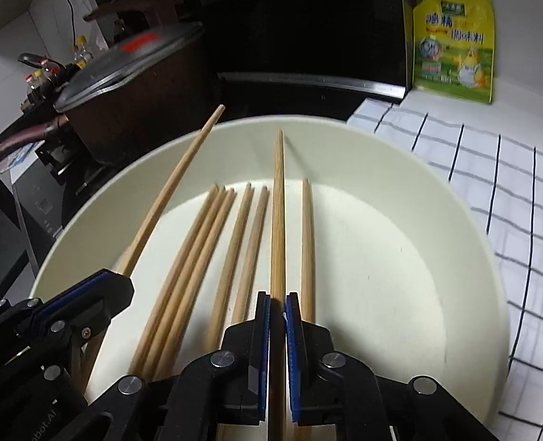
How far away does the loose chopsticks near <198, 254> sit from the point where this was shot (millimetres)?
212 mm
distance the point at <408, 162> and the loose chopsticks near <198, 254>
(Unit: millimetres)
158 mm
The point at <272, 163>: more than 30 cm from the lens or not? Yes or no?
no
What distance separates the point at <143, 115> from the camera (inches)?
9.5 in
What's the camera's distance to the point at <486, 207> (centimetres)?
20.7 cm
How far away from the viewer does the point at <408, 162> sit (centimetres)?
15.7 cm
